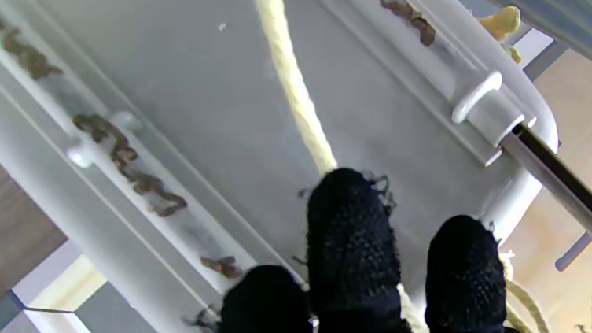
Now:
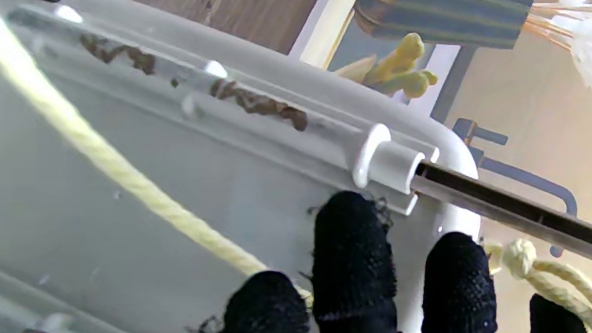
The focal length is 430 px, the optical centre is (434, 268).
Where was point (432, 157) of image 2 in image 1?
[529, 123]
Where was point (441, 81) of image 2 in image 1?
[524, 63]
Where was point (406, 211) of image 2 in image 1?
[486, 162]
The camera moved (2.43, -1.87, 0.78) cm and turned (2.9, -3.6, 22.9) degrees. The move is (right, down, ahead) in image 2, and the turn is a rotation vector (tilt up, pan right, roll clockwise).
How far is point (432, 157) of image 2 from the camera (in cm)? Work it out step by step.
In image 1: (529, 123)
Lens distortion: small
With the camera's turn undone = (529, 123) rotated by (-2.9, 3.6, -22.9) degrees = (495, 114)
Parallax in x = 495 - 432 = 63 px
Pixels from centre = 495 - 434 = 61 px
Depth = (focal length * move right - pixels from centre * move ahead) / parallax = (430 * 2.43 - 61 * 0.78) / 63 = (1044.9 - 47.58) / 63 = 997.32 / 63 = 15.8 cm
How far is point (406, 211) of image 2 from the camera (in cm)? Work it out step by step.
In image 1: (486, 162)
Lens distortion: small
With the camera's turn undone = (486, 162) rotated by (-2.9, 3.6, -22.9) degrees = (471, 167)
Parallax in x = 471 - 406 = 65 px
Pixels from centre = 471 - 434 = 37 px
Depth = (focal length * move right - pixels from centre * move ahead) / parallax = (430 * 2.43 - 37 * 0.78) / 65 = (1044.9 - 28.86) / 65 = 1016.04 / 65 = 15.6 cm
